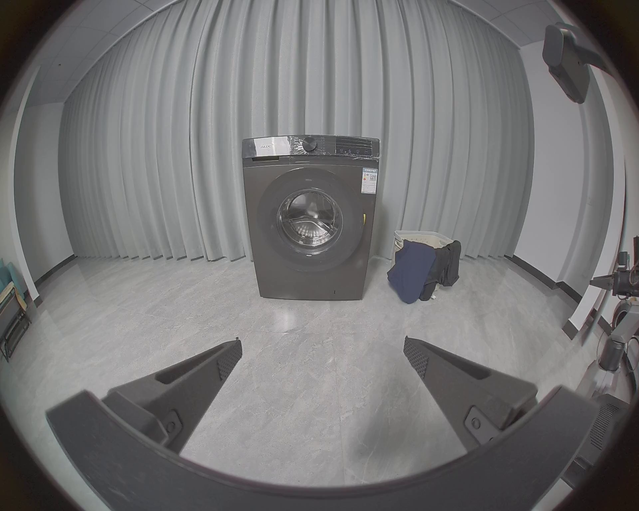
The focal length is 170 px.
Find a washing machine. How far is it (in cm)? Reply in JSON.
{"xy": [309, 187], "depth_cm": 70.6}
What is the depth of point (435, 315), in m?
0.845
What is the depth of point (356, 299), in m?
0.966
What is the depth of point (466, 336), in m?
0.679
